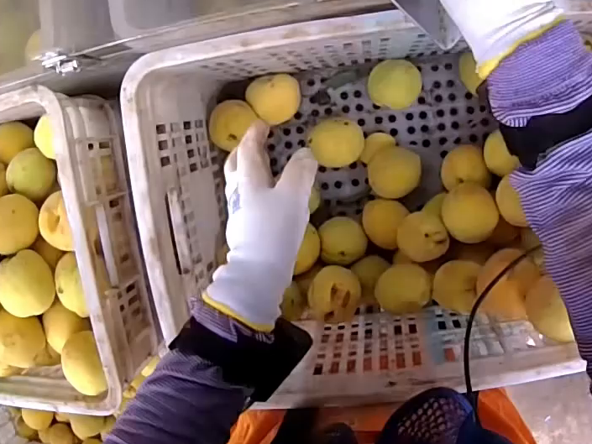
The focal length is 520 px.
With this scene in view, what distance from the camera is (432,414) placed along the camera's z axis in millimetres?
373

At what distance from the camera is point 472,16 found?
241 millimetres

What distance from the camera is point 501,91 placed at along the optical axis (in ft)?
0.80

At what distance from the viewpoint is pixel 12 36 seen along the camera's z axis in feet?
1.68

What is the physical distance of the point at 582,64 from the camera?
0.742 feet

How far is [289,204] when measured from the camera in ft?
1.29

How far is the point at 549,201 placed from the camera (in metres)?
0.25

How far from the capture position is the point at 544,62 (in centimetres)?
22.8

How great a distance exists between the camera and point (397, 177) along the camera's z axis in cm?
64.4
